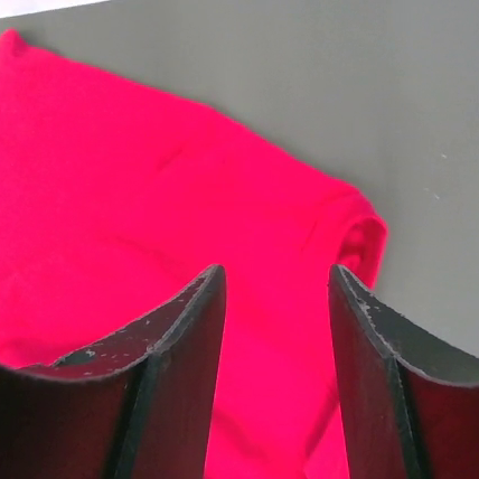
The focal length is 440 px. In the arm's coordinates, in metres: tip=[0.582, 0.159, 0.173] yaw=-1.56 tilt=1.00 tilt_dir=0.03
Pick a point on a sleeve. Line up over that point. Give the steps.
Sleeve: at (360, 240)
Going straight down, the gripper lands at: (287, 271)
Offset right in the picture ≈ 0.048 m
Offset up in the picture ≈ 0.020 m
Picture right, in the arm's axes = (cos(yaw), sin(yaw)) = (cos(-1.56), sin(-1.56)) = (0.011, -1.000)
Picture up, in the arm's axes = (-sin(yaw), cos(yaw)) = (1.000, 0.011)
Move = offset right · picture right + offset up · picture up = 0.048 · (0.011, -1.000) + 0.020 · (1.000, 0.011) = (0.021, -0.048) m
New position = tip + move = (0.582, 0.159) + (0.021, -0.048) = (0.603, 0.111) m
Distance to move = √(0.021² + (-0.048)²) = 0.052 m
Lined up before moving (within 0.02 m)? 0.052 ≥ 0.02, so no
